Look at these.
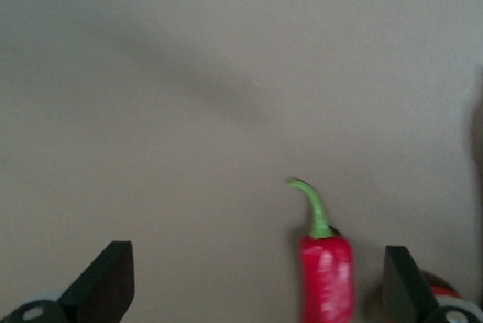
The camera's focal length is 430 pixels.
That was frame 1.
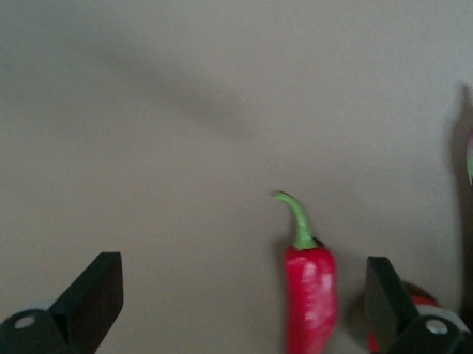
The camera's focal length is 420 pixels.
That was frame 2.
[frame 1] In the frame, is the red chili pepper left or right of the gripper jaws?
right
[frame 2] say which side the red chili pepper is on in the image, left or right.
right
